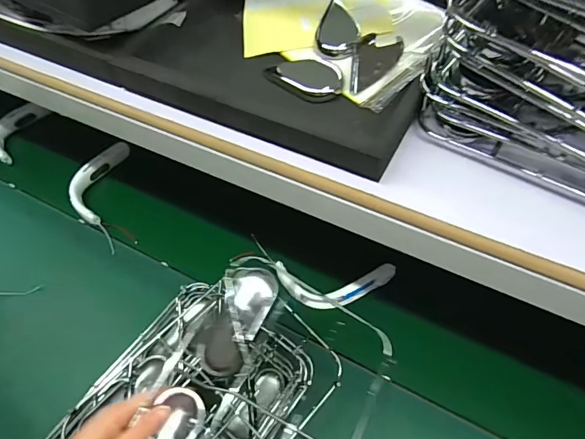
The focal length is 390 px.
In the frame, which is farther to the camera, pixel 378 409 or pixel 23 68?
pixel 378 409

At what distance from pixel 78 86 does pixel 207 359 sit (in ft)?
1.099

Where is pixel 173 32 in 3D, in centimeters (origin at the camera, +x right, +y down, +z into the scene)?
(-13.8, -21.6, 44.8)

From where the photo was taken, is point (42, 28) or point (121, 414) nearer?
point (121, 414)

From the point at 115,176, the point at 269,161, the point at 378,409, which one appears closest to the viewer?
the point at 269,161

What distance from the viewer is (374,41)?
40.6 cm

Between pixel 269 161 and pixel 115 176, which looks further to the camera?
pixel 115 176

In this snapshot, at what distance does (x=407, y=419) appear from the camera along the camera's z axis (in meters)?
0.704

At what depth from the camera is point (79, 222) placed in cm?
92.1

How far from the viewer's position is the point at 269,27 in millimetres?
447

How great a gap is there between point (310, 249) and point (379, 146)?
759 mm

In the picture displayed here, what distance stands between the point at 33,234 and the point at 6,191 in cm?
20.7

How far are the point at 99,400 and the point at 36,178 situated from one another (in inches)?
29.20

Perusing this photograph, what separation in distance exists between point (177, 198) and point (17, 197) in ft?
1.305

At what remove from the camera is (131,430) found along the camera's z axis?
0.386 meters

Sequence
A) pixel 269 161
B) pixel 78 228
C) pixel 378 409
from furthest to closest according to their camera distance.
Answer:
pixel 78 228, pixel 378 409, pixel 269 161

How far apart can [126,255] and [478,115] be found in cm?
74.9

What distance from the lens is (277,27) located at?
0.446 m

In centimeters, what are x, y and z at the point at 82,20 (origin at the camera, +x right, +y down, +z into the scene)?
(-19.1, -18.1, 35.3)

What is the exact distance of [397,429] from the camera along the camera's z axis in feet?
2.309

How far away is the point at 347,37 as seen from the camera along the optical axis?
0.419m

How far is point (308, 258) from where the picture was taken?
1076mm

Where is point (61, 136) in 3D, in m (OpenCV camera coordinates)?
(-0.625, -0.224, 1.050)
